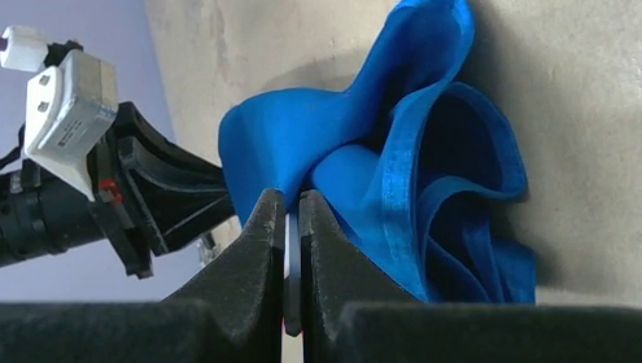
point x=537, y=135 z distance from camera	16.5 centimetres
more remote of point x=108, y=52 and point x=217, y=34	Point x=108, y=52
point x=195, y=195 z-depth	36.6 centimetres
depth reading for point x=509, y=17	16.2 centimetres
camera-to-point x=223, y=65 distance	43.0 centimetres
camera depth of point x=505, y=84	17.1 centimetres
point x=223, y=65 to point x=108, y=52 dist	34.9 centimetres
